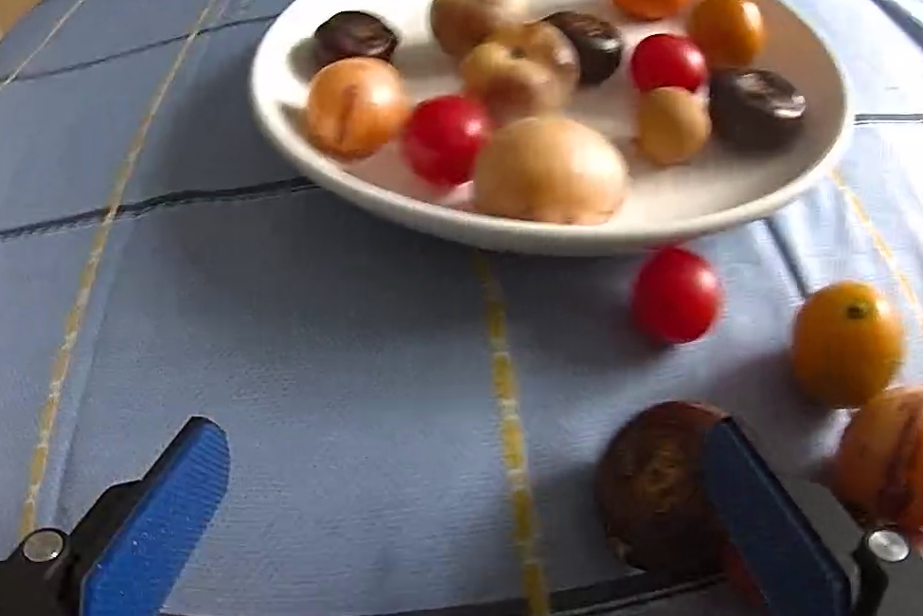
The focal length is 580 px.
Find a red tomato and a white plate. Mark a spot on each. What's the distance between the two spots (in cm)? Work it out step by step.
Red tomato: pixel (675, 298), depth ≈ 15.4 cm
White plate: pixel (728, 187), depth ≈ 19.5 cm
Difference in the image plane ≈ 5.2 cm
Depth difference = 19.5 - 15.4 = 4.1 cm
Straight-line distance = √(difference in the image plane² + depth difference²) = √(5.2² + 4.1²) = 6.6 cm
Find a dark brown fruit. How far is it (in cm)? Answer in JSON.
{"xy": [754, 105], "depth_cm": 19.4}
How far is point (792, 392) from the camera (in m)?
0.154
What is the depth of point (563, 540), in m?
0.135
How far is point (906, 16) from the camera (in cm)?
31.3
